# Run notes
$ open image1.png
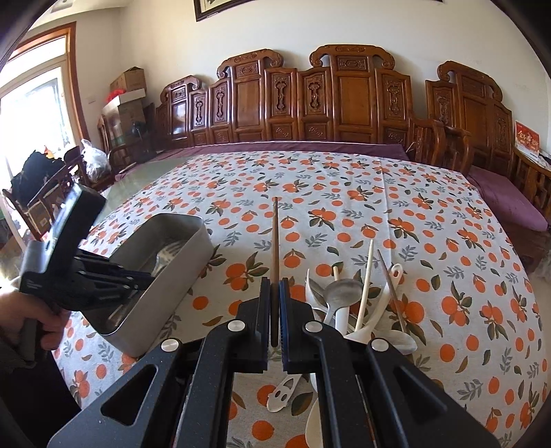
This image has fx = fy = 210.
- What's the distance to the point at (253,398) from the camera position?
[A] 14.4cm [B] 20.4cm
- [A] 14.4cm
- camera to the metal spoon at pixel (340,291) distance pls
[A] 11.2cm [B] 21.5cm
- [B] 21.5cm
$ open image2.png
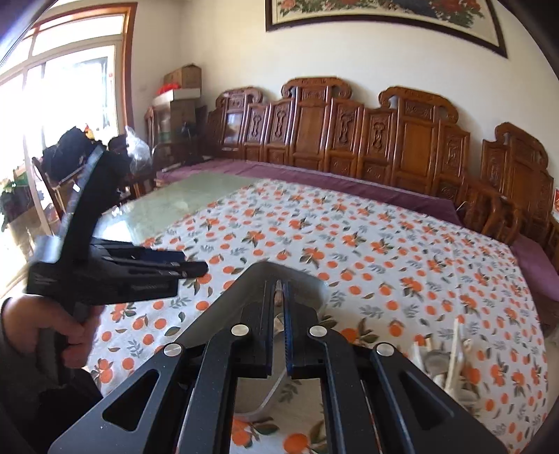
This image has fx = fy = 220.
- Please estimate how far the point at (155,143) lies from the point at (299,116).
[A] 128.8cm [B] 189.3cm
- [A] 128.8cm
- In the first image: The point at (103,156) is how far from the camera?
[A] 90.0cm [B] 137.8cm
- [B] 137.8cm
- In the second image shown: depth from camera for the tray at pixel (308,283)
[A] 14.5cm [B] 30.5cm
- [B] 30.5cm
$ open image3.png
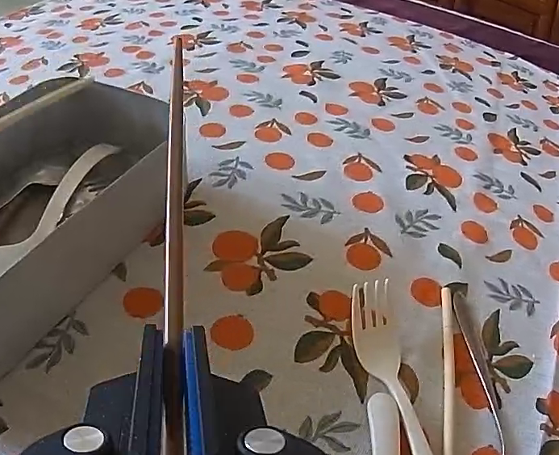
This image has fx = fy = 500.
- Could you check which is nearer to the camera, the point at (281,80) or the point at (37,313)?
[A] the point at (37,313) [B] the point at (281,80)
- [A] the point at (37,313)
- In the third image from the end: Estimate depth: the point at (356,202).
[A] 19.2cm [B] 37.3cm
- [B] 37.3cm
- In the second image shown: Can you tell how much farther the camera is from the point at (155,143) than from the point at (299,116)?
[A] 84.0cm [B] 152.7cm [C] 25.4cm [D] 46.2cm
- [C] 25.4cm
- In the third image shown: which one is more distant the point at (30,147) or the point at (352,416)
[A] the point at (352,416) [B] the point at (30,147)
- [B] the point at (30,147)
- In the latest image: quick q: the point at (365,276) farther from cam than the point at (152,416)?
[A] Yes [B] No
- [A] Yes
